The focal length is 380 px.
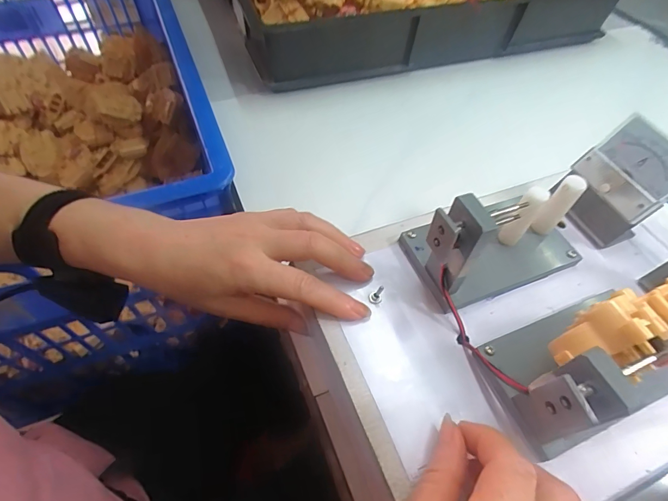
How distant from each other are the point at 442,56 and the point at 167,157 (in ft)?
1.829

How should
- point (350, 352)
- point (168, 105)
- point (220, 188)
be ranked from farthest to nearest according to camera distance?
1. point (168, 105)
2. point (220, 188)
3. point (350, 352)

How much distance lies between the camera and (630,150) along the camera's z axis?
11.23 inches

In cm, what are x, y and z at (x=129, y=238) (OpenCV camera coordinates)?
(-14.3, -0.8, 26.8)

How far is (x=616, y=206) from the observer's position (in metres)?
0.291

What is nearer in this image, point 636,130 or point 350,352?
point 350,352

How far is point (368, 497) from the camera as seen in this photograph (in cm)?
26.2

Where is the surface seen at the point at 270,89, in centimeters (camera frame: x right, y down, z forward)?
(-8.3, -21.1, 50.2)

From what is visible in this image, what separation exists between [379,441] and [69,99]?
953 mm

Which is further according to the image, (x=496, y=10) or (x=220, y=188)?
(x=496, y=10)

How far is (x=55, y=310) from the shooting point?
45.9cm

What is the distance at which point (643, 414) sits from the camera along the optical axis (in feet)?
0.770

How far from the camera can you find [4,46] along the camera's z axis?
2.817 ft

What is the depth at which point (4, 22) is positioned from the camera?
33.10 inches

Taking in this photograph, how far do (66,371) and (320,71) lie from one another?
1.840ft

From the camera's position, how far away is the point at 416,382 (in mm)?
237

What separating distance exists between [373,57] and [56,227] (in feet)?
1.391

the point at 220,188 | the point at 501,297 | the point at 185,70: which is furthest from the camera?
the point at 185,70

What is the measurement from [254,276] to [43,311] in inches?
14.25

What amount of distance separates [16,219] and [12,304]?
231mm

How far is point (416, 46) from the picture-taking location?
517mm

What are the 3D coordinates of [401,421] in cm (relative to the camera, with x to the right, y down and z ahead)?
(3.9, 10.0, 22.5)

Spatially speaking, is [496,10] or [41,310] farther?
[496,10]
